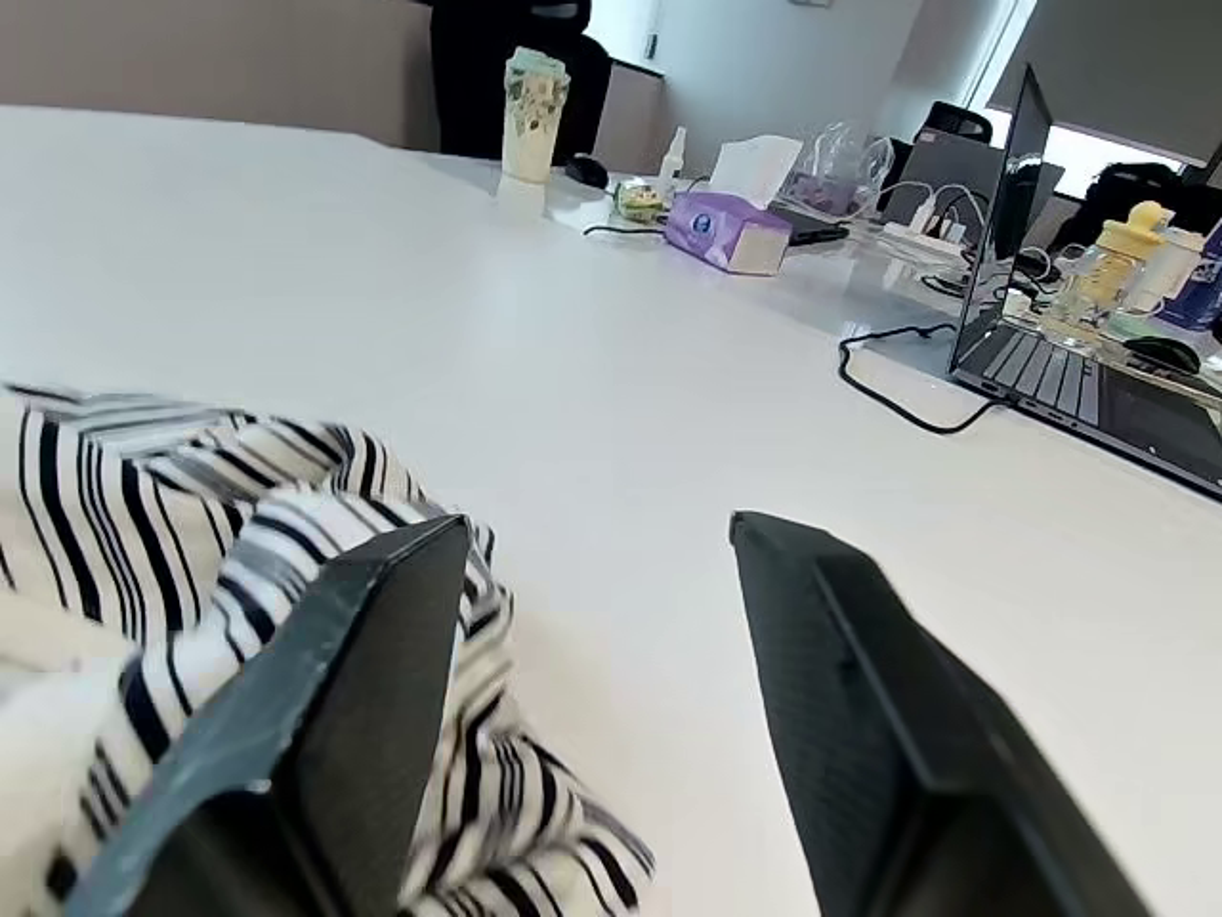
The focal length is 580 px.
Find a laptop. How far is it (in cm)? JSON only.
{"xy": [1135, 411], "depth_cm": 55.3}
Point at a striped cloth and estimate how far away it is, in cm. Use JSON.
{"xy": [176, 524], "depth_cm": 17.7}
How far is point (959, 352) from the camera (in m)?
0.53
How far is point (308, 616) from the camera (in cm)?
6.6
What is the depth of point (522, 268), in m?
0.54
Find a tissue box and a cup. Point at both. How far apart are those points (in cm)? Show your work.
Tissue box: pixel (722, 230), depth ≈ 67.0 cm
Cup: pixel (537, 81), depth ≈ 77.0 cm
Gap across the image ≈ 33.1 cm
Depth gap = 77.0 - 67.0 = 10.0 cm
Total distance = √(gap across the image² + depth gap²) = √(33.1² + 10.0²) = 34.6 cm
